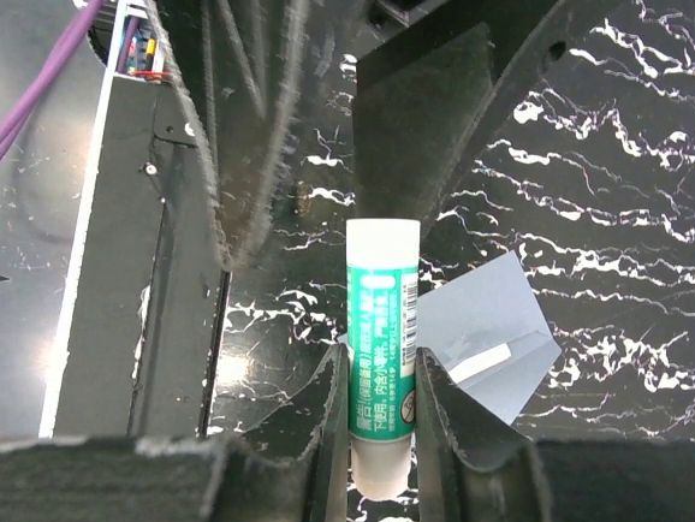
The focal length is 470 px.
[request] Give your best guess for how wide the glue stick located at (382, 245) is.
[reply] 0.7in
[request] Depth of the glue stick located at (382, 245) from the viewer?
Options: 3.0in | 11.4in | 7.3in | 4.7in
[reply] 4.7in
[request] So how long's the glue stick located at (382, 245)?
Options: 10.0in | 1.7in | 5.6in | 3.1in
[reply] 3.1in
